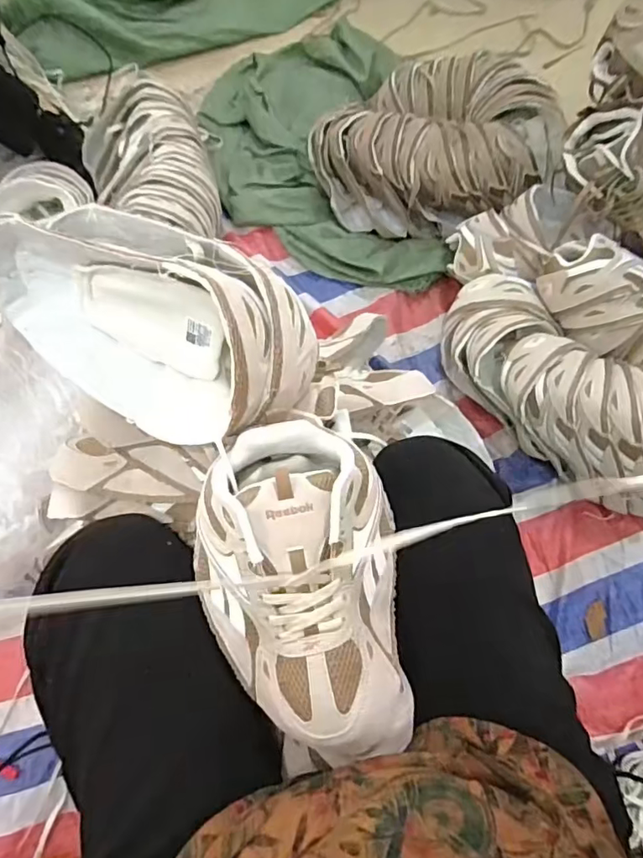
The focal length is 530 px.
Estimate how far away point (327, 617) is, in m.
0.352
